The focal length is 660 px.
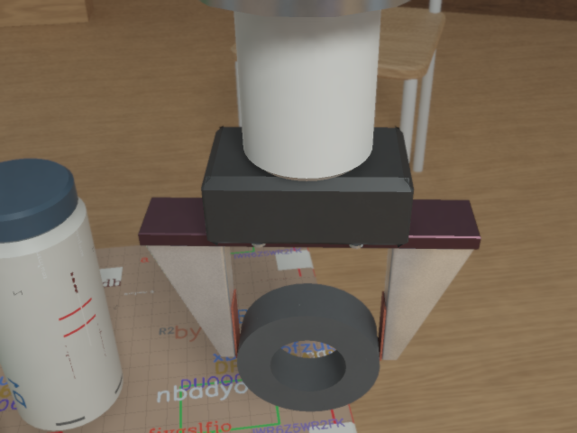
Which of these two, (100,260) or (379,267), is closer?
(100,260)

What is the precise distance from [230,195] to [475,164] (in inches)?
71.97

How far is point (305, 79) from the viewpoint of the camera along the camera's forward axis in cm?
18.7

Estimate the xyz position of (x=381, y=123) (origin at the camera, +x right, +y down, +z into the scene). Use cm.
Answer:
(30.9, -30.9, 218.5)

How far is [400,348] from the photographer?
0.27 m

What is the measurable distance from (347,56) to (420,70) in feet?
4.05

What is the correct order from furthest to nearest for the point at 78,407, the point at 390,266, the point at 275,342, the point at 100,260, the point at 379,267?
the point at 379,267, the point at 100,260, the point at 78,407, the point at 275,342, the point at 390,266

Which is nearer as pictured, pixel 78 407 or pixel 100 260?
pixel 78 407

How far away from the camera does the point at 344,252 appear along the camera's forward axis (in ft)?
5.25

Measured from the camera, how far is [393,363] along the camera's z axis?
1296mm

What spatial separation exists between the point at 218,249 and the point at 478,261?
1.40 metres

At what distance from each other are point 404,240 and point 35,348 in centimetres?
20.4

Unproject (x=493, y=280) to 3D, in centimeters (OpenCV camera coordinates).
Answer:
(46.6, 14.7, 150.2)

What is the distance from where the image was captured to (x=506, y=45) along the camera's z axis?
9.116 ft

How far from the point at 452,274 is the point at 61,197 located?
0.18 meters

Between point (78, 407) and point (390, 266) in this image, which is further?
point (78, 407)

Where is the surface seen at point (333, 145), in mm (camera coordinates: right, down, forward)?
(14, -22, 201)

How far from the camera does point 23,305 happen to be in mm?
312

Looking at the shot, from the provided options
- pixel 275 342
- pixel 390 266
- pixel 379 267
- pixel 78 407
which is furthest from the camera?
pixel 379 267

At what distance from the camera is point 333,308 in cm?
26.6

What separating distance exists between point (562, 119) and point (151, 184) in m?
1.35

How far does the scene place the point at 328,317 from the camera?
0.26m

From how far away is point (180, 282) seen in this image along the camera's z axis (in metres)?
0.26
